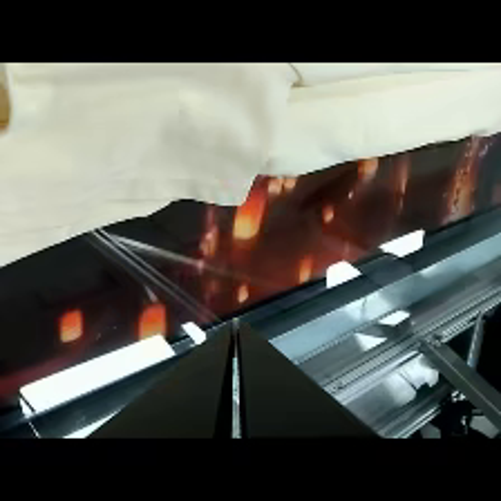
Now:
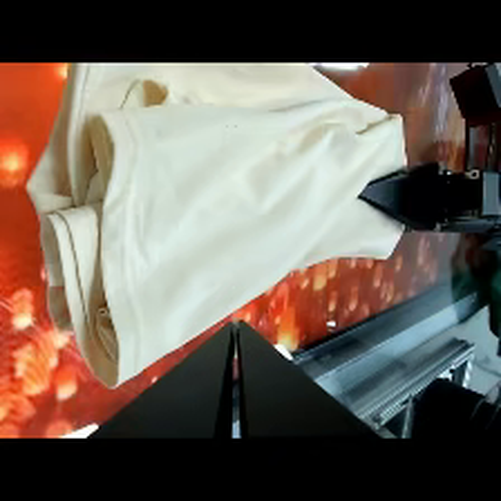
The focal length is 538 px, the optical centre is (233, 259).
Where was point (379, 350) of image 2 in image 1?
[443, 265]
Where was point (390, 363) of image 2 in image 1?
[457, 279]
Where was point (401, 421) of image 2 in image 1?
[468, 339]
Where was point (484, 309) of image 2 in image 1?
out of view
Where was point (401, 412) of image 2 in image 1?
[468, 330]
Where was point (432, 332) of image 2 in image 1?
out of view
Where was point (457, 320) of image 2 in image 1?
out of view
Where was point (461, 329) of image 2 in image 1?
out of view
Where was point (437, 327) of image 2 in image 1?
out of view
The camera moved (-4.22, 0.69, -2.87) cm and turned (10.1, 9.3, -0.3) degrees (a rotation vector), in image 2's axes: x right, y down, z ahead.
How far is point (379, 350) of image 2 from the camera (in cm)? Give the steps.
Same point in image 1: (443, 265)
Lens distortion: small
Without the rotation = (443, 265) rotated by (-10.1, -9.3, 0.3) degrees = (350, 359)
Parallax in x = 350 - 379 = -29 px
Pixels from centre = 350 - 233 = 117 px
Depth = (focal length * move right - pixels from centre * move ahead) / parallax = (538 * (-4.22) - 117 * (-2.87)) / (-29) = (-2270.36 - (-335.79)) / (-29) = -1934.57 / (-29) = 66.7 cm
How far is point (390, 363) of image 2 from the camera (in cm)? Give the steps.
Same point in image 1: (457, 279)
Lens distortion: small
Without the rotation = (457, 279) rotated by (-10.1, -9.3, 0.3) degrees = (363, 373)
Parallax in x = 363 - 390 = -27 px
Pixels from centre = 363 - 233 = 130 px
Depth = (focal length * move right - pixels from centre * move ahead) / parallax = (538 * (-4.22) - 130 * (-2.87)) / (-27) = (-2270.36 - (-373.1)) / (-27) = -1897.26 / (-27) = 70.3 cm
